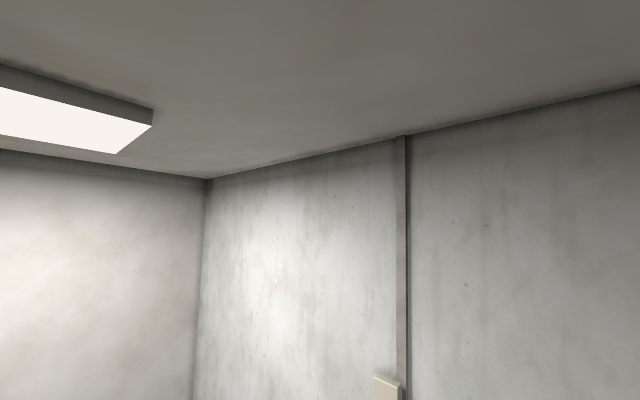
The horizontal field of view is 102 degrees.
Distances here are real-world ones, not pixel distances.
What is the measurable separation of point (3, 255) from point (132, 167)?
0.53 metres

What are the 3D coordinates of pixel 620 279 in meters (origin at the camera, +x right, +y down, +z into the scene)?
(0.494, 0.131, 0.431)

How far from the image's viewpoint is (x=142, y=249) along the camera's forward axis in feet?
4.13

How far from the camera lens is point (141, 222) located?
126.1 centimetres

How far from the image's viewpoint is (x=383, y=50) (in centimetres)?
36.9

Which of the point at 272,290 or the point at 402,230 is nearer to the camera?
the point at 402,230

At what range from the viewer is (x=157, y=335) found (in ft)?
4.23

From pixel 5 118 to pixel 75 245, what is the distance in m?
0.73

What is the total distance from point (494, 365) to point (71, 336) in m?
1.48

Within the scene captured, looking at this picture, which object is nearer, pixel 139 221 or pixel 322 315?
pixel 322 315

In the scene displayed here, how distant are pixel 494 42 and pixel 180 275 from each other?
1.53 meters

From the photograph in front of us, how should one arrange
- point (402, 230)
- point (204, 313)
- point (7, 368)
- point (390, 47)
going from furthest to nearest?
1. point (204, 313)
2. point (7, 368)
3. point (402, 230)
4. point (390, 47)

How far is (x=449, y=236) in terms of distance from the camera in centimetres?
61.3

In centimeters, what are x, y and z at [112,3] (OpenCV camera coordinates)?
(-23.8, -22.6, 30.1)

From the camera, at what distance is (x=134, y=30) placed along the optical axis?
1.127ft

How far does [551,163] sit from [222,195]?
1.29 m

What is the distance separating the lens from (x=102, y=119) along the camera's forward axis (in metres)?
0.55

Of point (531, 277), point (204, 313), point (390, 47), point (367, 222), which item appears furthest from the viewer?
point (204, 313)

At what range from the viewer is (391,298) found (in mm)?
695

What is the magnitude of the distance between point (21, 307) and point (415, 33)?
59.44 inches

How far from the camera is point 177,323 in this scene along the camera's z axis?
53.44 inches

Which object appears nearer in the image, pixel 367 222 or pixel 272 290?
pixel 367 222

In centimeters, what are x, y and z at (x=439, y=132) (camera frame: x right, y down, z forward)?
(29.6, -16.7, 64.9)
